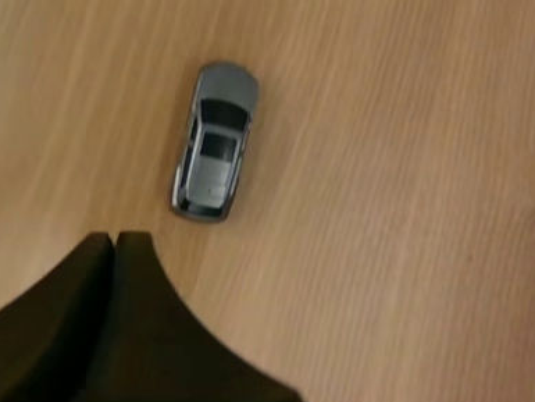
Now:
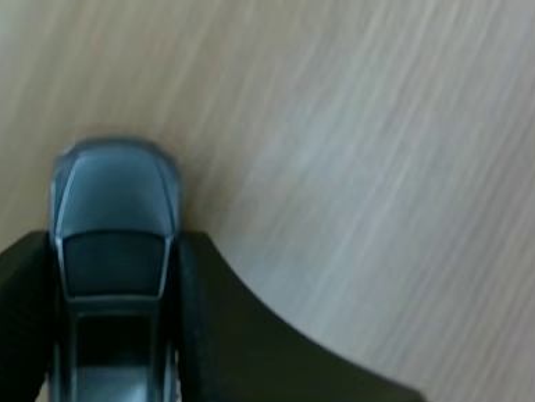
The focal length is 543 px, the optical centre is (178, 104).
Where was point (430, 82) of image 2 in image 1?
[357, 0]
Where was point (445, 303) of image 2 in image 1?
[393, 127]
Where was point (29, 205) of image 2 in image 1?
[147, 95]
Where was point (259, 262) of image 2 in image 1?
[278, 113]
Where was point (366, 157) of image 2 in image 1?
[329, 46]
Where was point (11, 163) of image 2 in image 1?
[135, 73]
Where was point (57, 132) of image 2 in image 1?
[157, 53]
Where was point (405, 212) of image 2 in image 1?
[357, 75]
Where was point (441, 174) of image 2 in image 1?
[374, 51]
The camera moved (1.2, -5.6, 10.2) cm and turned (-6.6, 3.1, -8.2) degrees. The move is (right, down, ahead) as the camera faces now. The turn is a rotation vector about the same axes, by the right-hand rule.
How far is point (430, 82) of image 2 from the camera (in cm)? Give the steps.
Same point in image 1: (357, 0)
Lens distortion: small
With the camera's turn undone = (357, 0) rotated by (6.6, -3.1, 8.2) degrees = (347, -39)
Shift in y = -39 − 82 = -121 px
Pixels from centre = -39 − 104 = -143 px
Depth = (focal length × move down − pixels from centre × move ahead) ÷ shift = (543 × (-5.6) − (-143) × 10.2) ÷ (-121) = (-3040.8 − (-1458.6)) ÷ (-121) = -1582.2 ÷ (-121) = 13.1 cm
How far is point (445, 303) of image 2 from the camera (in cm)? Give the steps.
Same point in image 1: (393, 127)
Lens distortion: small
With the camera's turn undone = (393, 127) rotated by (6.6, -3.1, 8.2) degrees = (359, 93)
Shift in y = 93 − 303 = -210 px
Pixels from centre = 93 − 104 = -11 px
Depth = (focal length × move down − pixels from centre × move ahead) ÷ shift = (543 × (-5.6) − (-11) × 10.2) ÷ (-210) = (-3040.8 − (-112.2)) ÷ (-210) = -2928.6 ÷ (-210) = 13.9 cm
